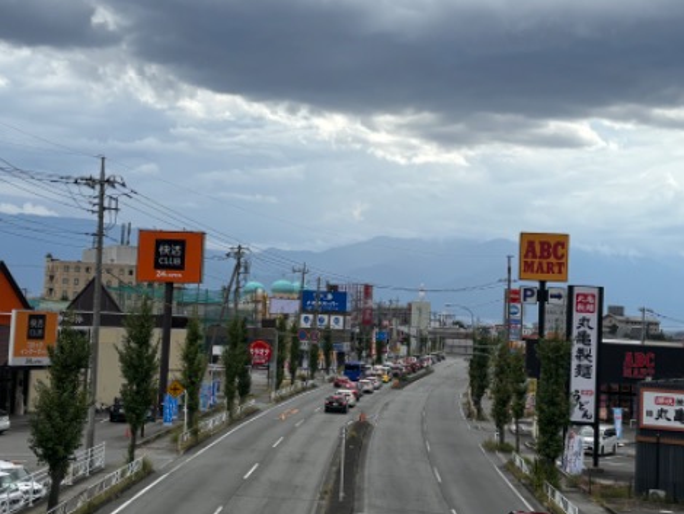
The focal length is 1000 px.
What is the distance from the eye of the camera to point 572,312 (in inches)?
2366

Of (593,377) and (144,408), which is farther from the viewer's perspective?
(593,377)

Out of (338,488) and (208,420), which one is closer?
(338,488)

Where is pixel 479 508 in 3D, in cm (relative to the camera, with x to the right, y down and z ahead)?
(593, 1083, 4337)

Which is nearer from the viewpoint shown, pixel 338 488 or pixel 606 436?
pixel 338 488

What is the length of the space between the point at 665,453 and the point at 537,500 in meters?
8.10

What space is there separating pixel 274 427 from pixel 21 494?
33411 mm

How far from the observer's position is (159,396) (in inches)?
2948

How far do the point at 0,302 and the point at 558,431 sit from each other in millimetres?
41709

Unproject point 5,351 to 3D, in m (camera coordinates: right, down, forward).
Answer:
(-23.12, 6.49, 69.48)

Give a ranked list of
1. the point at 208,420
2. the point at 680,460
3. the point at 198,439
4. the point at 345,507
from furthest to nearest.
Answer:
the point at 208,420
the point at 198,439
the point at 680,460
the point at 345,507

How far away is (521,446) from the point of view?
71.5m

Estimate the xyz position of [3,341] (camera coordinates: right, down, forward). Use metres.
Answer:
(-23.50, 5.86, 70.28)

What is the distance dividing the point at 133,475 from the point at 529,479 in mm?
19475

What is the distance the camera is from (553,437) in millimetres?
49188

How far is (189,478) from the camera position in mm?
46058

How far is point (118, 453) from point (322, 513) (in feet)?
60.0

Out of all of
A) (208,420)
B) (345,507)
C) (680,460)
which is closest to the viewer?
(345,507)

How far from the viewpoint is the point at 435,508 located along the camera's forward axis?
42.8 m

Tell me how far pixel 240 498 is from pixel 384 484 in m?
9.66

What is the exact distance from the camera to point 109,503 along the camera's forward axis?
3891 cm

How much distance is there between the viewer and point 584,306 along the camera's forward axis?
197ft

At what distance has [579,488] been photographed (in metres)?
51.6
